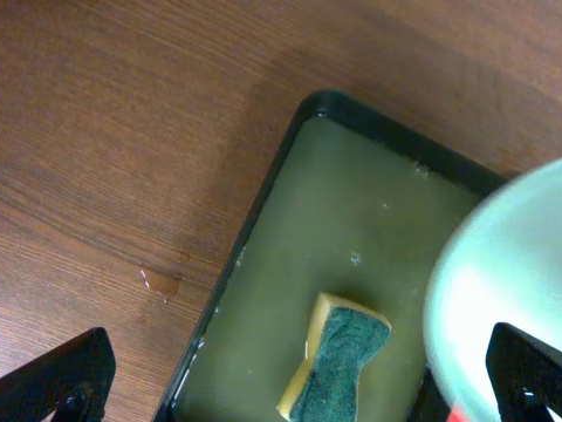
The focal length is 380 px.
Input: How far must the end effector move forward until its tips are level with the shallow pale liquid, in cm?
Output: 20.3
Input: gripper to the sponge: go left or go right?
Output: right
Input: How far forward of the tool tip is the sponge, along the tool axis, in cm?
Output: 13.5
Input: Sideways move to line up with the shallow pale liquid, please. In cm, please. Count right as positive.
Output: +4.6
